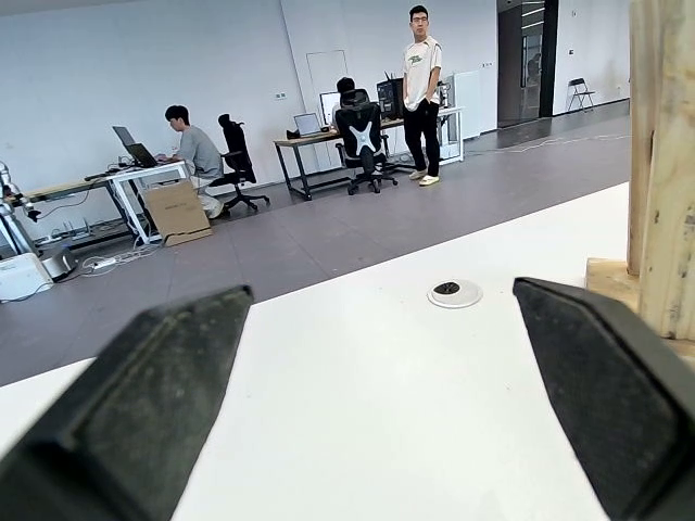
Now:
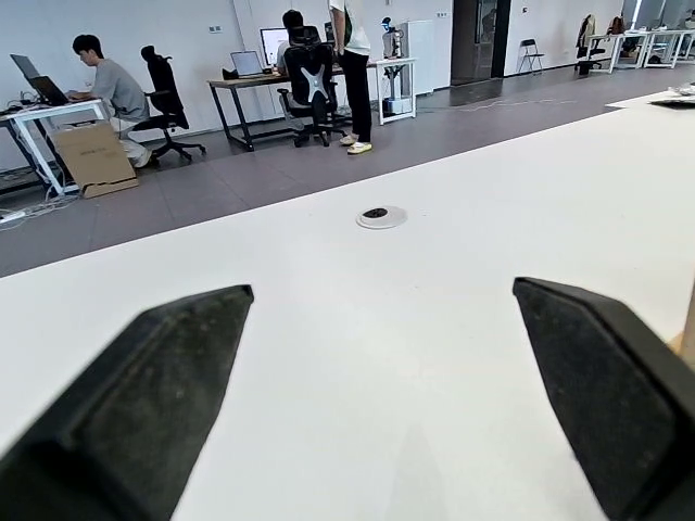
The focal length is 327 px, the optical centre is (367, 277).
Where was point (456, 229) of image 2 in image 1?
hidden
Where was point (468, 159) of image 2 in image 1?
[537, 224]
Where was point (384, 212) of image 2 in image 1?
[456, 287]
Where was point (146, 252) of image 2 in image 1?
hidden
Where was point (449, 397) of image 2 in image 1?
out of view
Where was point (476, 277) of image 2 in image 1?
hidden
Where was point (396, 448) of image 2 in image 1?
out of view
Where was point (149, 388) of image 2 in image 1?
on the gripper
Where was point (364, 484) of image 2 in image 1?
out of view
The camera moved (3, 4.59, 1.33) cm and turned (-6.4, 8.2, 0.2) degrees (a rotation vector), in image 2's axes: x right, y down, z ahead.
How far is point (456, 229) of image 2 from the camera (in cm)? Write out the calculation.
In image 1: hidden, so can't triangulate
Estimated depth ≈ 35.1 cm
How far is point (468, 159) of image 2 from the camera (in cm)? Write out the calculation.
In image 1: (537, 224)
Lens distortion: small
With the camera's turn undone = (537, 224) rotated by (6.4, -8.2, -0.2) degrees = (484, 190)
Shift in y = 190 − 159 = 31 px
Pixels from centre = 190 − 277 = -87 px
Depth = (focal length × move down − pixels from centre × move ahead) / shift = (327 × 4.59 − (-87) × 1.33) / 31 = (1500.93 − (-115.71)) / 31 = 1616.64 / 31 = 52.1 cm
